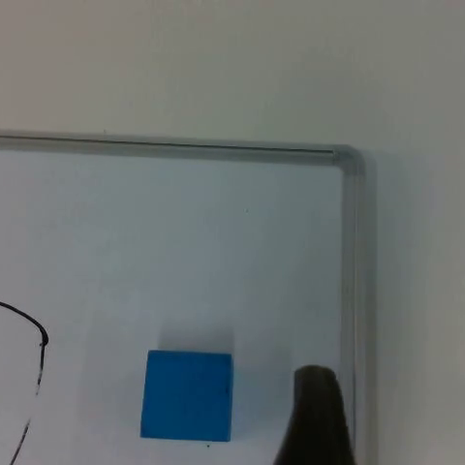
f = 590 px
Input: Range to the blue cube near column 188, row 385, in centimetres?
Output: 34 cm
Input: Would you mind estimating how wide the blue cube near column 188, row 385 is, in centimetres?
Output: 5 cm
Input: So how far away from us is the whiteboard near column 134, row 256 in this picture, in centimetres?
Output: 42 cm
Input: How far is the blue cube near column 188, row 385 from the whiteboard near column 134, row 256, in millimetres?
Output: 118 mm
